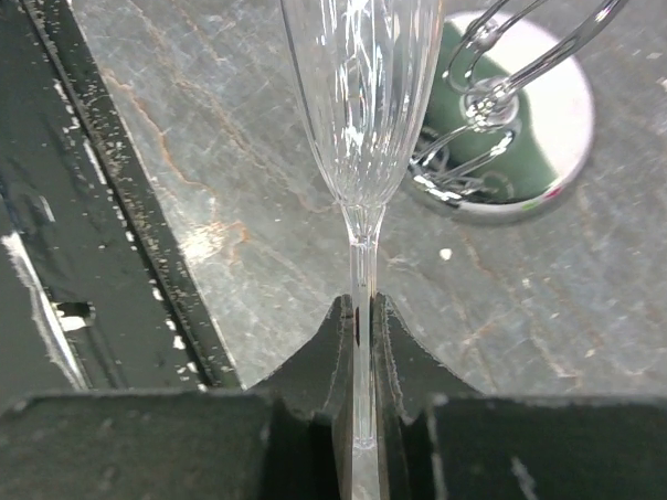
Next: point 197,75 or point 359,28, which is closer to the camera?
point 359,28
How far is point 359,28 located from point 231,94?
227 mm
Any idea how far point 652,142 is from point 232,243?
291 mm
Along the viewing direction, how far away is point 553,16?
328 mm
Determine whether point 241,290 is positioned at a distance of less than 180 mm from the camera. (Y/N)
N
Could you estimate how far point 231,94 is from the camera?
325 mm
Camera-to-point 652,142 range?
310 mm
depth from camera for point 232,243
309 mm
